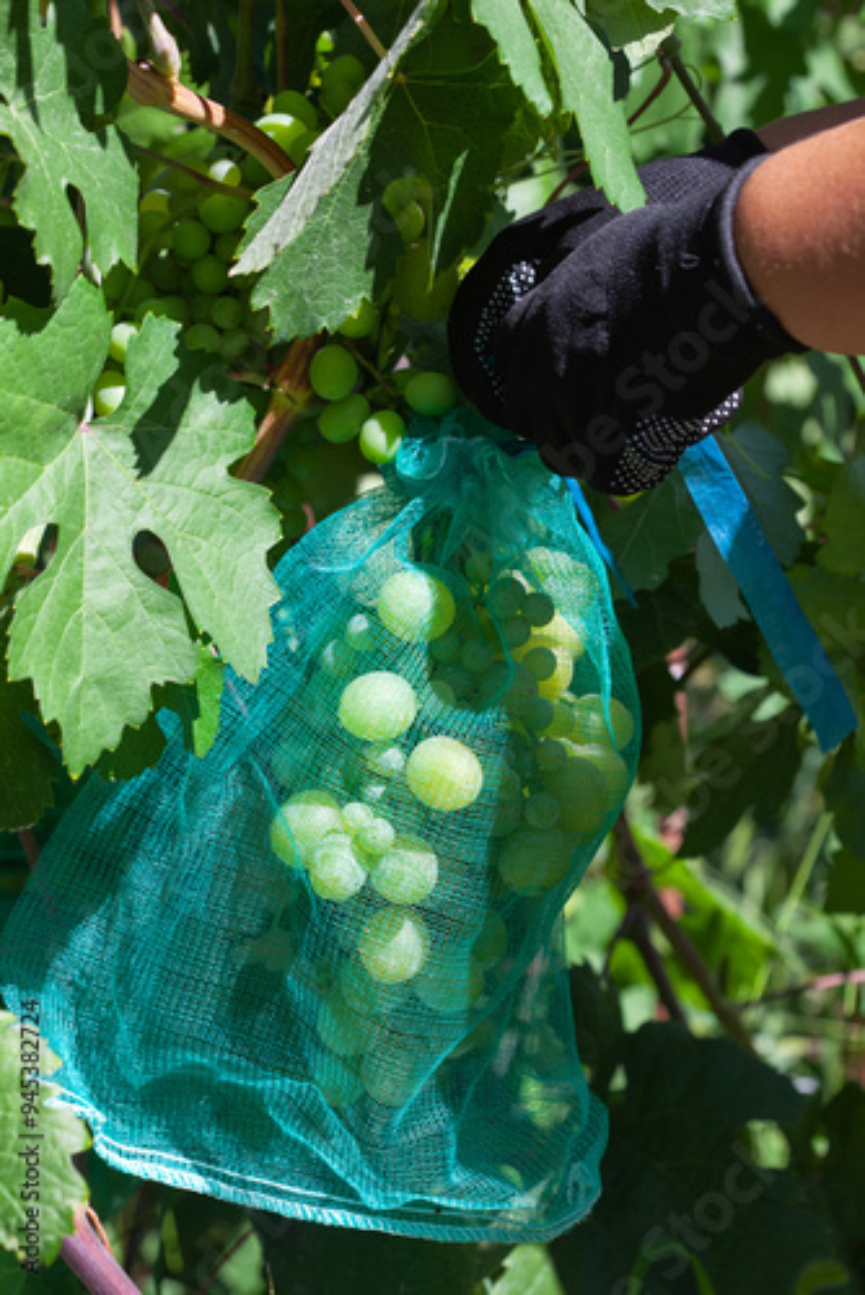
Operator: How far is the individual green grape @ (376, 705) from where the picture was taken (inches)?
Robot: Roughly 20.8 inches.
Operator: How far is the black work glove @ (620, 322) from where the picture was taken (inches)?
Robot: Roughly 20.3 inches.
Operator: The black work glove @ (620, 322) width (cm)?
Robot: About 10.0 centimetres.
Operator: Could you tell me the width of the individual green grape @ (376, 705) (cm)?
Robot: I'd put it at 1.8 centimetres.
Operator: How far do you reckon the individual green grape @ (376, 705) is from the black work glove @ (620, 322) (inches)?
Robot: The distance is about 4.7 inches.
